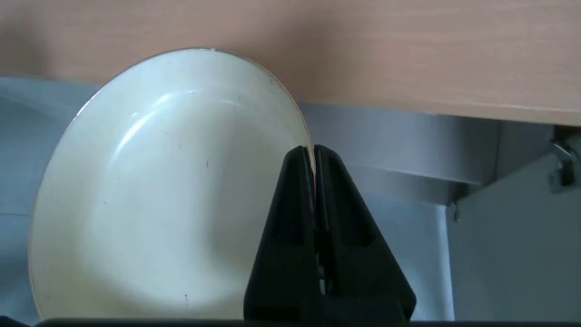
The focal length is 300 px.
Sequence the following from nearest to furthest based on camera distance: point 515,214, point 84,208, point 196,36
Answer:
point 84,208 < point 196,36 < point 515,214

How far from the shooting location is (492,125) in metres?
0.499

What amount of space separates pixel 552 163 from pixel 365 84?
22.5 cm

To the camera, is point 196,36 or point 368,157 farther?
point 368,157

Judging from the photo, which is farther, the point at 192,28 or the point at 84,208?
the point at 192,28

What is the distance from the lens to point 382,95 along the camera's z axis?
0.632 feet

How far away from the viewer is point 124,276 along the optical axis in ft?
0.550

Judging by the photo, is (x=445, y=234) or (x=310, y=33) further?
(x=445, y=234)

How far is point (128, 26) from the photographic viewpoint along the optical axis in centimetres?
28.7

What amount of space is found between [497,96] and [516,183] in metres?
0.250

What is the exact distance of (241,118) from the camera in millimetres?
170

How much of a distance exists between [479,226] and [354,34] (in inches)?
16.77

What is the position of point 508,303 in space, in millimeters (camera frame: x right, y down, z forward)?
(263, 171, 357)

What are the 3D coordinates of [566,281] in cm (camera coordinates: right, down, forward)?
(23.1, 10.0, 24.9)

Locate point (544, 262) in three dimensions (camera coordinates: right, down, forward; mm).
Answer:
(242, 96, 283)

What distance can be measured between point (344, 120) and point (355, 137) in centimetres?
4.2

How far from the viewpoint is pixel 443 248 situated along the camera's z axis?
2.663 ft

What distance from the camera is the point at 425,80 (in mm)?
188

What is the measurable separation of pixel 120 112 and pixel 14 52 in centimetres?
26.5

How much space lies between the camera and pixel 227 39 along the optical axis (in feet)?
0.805

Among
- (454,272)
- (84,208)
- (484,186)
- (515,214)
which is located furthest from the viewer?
(454,272)

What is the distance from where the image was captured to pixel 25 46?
32.6 centimetres

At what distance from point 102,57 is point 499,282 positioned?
533mm
